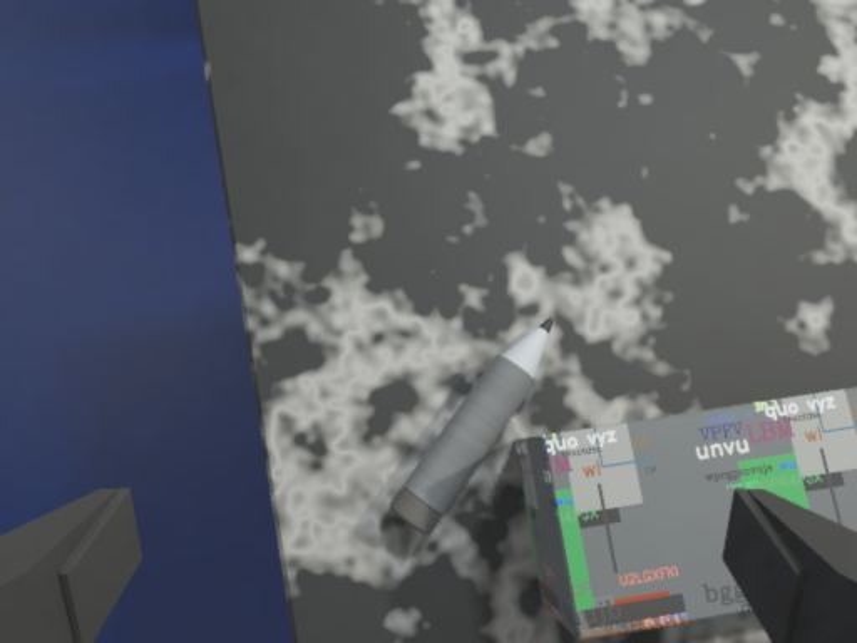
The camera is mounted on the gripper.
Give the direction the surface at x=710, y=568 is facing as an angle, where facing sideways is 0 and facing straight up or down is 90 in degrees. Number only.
90

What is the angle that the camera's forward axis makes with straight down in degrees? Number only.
11

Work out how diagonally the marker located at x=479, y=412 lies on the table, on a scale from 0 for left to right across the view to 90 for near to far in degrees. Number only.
54

